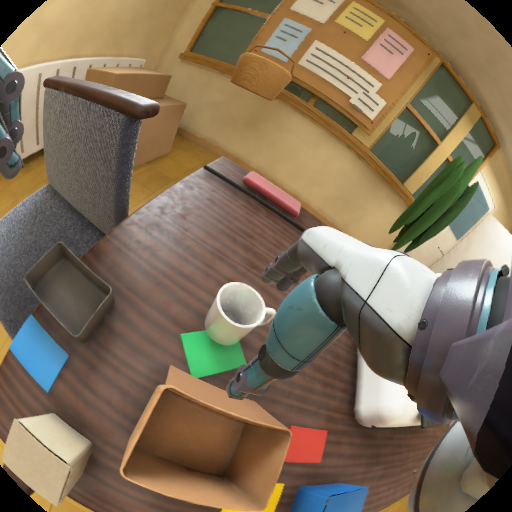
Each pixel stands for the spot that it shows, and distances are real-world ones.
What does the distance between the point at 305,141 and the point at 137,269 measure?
7.625 ft

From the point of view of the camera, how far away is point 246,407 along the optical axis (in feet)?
0.694

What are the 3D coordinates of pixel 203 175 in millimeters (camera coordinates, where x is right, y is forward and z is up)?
(-176, 614, 269)

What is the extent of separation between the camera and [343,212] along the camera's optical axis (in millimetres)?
2457

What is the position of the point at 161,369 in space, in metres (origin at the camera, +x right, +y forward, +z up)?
(-0.148, 0.252, -0.178)

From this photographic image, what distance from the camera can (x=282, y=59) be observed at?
126.4 cm

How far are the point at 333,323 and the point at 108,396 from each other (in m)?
0.320

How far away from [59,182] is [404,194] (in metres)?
3.010

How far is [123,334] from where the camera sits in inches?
9.92

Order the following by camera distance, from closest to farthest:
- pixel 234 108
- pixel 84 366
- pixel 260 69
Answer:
pixel 84 366 → pixel 260 69 → pixel 234 108

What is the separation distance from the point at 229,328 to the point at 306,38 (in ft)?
7.900

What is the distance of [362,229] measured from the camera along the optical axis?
2.517 m

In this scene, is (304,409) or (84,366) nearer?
(84,366)

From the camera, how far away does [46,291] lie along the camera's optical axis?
20.0 cm

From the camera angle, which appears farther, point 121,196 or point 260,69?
point 260,69

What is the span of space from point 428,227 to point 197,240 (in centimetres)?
194.5

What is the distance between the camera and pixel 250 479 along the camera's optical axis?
0.456 ft

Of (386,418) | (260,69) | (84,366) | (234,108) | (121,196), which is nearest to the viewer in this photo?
(84,366)

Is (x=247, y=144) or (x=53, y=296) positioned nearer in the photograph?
(x=53, y=296)

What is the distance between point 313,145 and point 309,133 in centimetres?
15.4

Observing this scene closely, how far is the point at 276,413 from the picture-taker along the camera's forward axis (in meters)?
0.287

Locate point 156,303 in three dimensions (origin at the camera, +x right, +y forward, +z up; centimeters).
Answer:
(-17.5, 31.4, -8.3)

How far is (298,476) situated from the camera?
20.5cm
